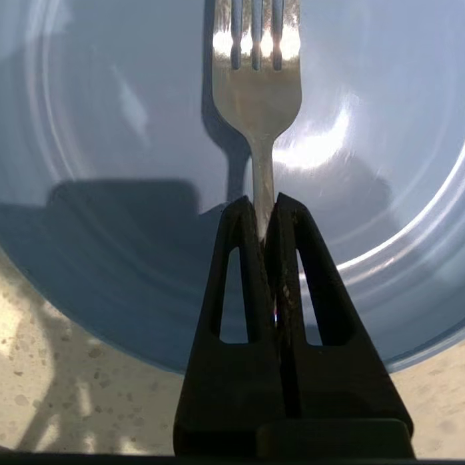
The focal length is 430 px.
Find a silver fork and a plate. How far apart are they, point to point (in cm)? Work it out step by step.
Silver fork: pixel (256, 60), depth ≈ 13.2 cm
Plate: pixel (442, 152), depth ≈ 14.5 cm
Offset in the image plane ≈ 6.9 cm
Depth offset = 14.5 − 13.2 = 1.3 cm
Total distance = √(offset in the image plane² + depth offset²) = √(6.9² + 1.3²) = 7.0 cm
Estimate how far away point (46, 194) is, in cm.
13.9
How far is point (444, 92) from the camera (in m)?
0.144
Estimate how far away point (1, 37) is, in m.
0.131
